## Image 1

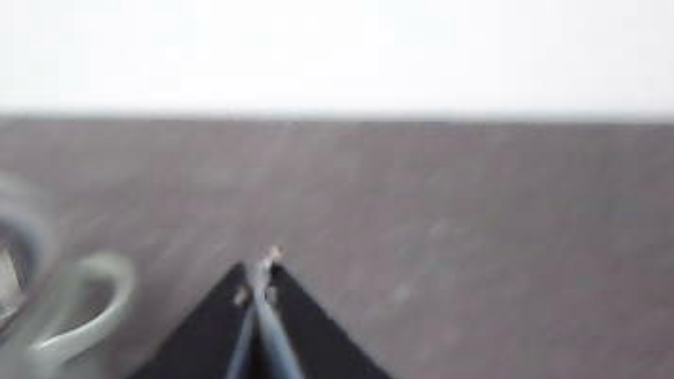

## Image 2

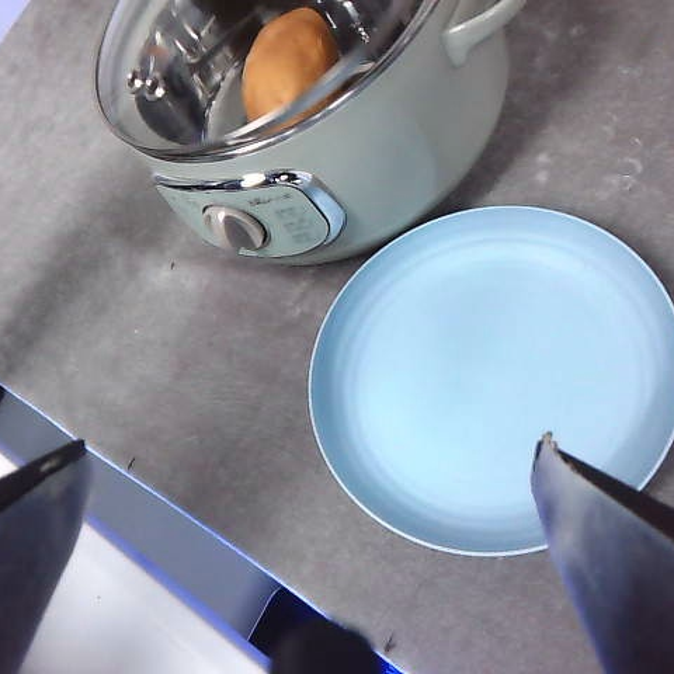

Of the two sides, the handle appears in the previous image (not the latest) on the left.
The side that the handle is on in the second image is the right.
